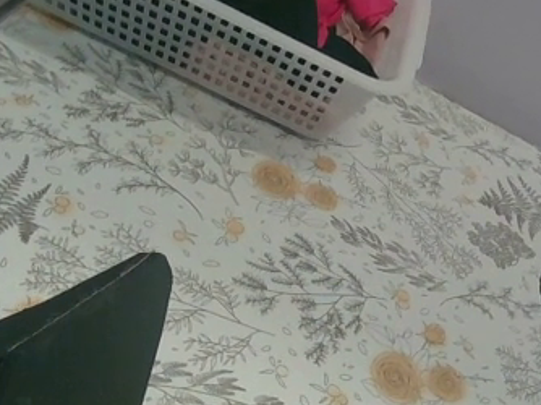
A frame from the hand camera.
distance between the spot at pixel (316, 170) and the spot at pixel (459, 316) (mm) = 168
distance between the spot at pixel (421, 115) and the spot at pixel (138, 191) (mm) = 324
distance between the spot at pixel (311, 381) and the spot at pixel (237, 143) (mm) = 207
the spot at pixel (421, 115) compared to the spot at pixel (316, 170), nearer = spot at pixel (316, 170)
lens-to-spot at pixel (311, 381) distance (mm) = 412
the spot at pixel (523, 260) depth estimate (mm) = 564
